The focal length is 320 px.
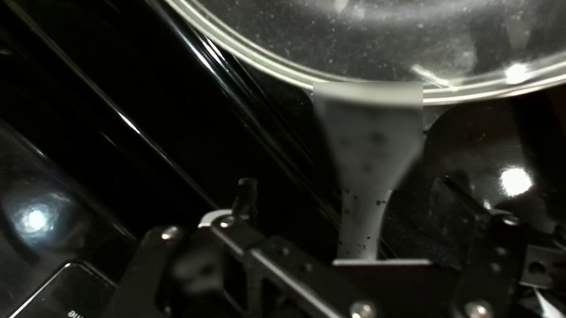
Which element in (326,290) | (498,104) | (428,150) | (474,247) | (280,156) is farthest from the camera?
(280,156)

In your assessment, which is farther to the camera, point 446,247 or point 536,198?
point 446,247

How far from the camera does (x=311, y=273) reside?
0.08 m

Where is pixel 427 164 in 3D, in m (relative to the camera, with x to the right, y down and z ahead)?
(0.112, 0.004, 0.256)

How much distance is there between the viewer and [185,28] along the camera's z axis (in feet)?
0.89

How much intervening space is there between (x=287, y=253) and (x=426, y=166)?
201mm

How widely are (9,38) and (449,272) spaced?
307 millimetres

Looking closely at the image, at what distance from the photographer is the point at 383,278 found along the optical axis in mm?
90

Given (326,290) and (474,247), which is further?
(474,247)

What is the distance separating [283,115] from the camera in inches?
11.38

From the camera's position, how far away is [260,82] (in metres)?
0.28

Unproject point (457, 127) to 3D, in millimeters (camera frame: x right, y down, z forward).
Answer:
(118, -22, 223)

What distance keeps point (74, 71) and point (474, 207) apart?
276mm

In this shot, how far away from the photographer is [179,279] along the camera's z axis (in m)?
0.10

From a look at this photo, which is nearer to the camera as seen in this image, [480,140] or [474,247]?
[474,247]

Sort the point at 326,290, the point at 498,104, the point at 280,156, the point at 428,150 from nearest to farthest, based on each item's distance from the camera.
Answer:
the point at 326,290
the point at 498,104
the point at 428,150
the point at 280,156

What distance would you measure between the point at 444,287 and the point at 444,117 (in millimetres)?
165

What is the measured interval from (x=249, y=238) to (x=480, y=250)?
6.8cm

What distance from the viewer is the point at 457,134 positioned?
0.744 feet

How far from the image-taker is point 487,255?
90mm

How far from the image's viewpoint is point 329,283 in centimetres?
7.7

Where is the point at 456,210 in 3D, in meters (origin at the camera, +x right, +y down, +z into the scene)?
(0.072, 0.021, 0.138)

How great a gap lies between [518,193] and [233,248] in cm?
22.7
